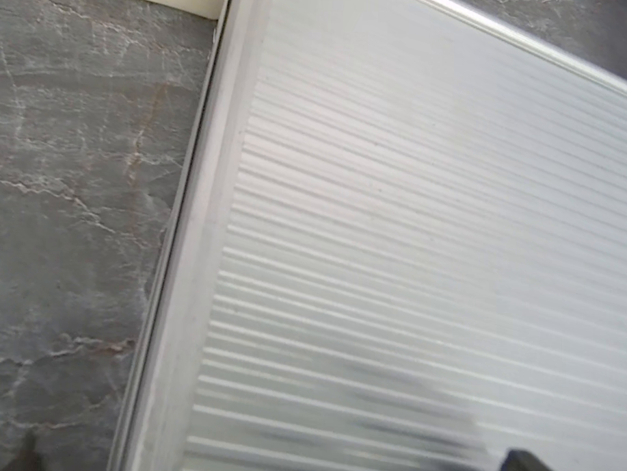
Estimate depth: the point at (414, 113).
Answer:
About 5.1 in from the camera.
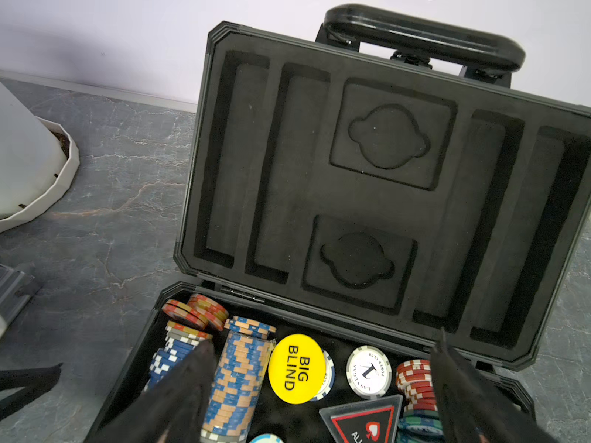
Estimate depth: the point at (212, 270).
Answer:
About 9.0 in from the camera.
